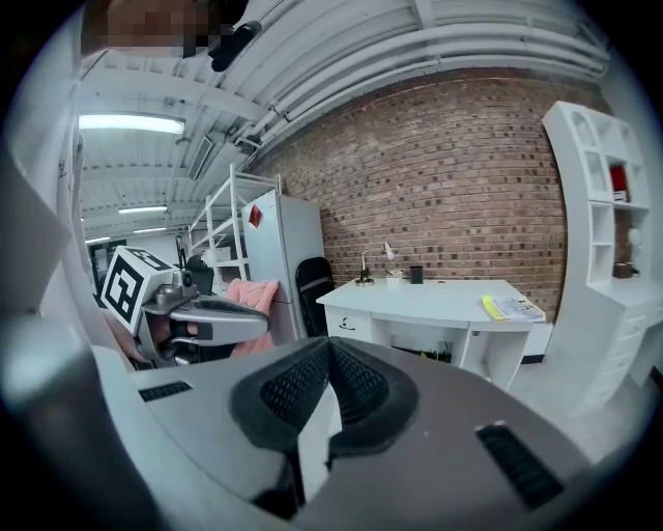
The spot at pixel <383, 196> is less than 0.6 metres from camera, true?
Nope
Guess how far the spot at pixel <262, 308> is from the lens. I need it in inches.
39.8 inches
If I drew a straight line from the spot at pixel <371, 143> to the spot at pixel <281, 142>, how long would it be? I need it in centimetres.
131.1 centimetres
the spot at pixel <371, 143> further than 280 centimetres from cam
Nope
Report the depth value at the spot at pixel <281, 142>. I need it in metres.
1.757 metres
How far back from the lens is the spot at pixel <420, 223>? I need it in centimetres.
109.4 centimetres
